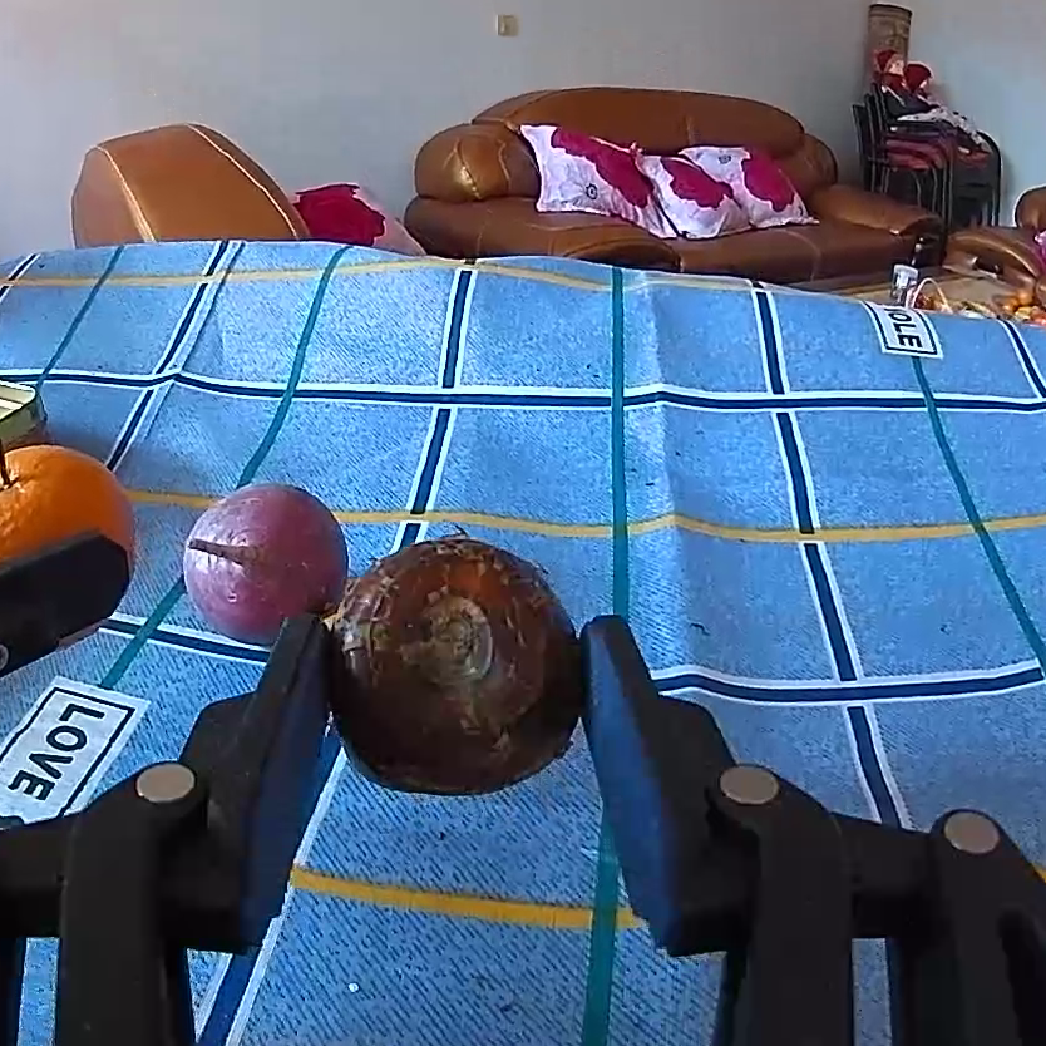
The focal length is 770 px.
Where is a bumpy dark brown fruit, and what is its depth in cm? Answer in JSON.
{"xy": [457, 685], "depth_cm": 10.7}
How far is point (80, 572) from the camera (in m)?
0.129
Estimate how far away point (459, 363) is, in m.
0.360
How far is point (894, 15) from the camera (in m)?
3.300
